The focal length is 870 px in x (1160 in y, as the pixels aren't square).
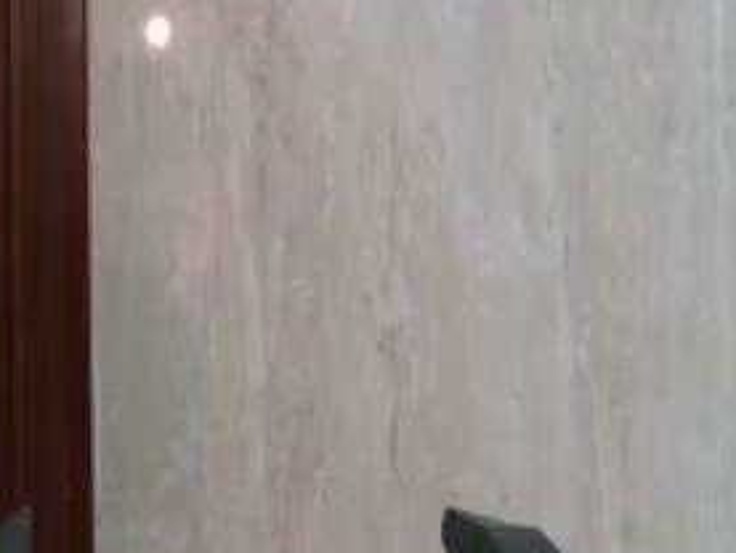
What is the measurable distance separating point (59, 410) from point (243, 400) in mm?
84

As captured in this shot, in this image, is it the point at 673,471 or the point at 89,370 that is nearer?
the point at 89,370

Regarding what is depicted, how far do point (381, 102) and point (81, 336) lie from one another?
0.161 metres

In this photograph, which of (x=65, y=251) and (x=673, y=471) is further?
(x=673, y=471)

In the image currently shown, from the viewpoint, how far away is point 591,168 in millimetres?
427

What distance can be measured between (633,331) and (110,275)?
9.64 inches

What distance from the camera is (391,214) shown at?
1.339ft

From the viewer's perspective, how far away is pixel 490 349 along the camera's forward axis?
41.5 cm

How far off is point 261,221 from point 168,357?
0.210ft

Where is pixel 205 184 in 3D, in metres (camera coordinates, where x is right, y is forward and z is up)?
(-0.076, 0.391, 0.032)

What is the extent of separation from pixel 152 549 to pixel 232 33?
7.24 inches

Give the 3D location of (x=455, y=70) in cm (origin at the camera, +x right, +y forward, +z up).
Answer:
(3.9, 41.6, 7.3)

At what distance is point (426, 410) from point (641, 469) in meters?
0.102

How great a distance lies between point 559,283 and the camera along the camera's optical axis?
16.64 inches

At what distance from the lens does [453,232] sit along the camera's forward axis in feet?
1.356

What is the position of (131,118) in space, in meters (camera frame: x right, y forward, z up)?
(-0.111, 0.385, 0.056)

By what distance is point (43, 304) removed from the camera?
0.359 meters

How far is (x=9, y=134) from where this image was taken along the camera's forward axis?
1.190ft

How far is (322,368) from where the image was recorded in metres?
0.400

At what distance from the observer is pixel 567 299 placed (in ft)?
1.389
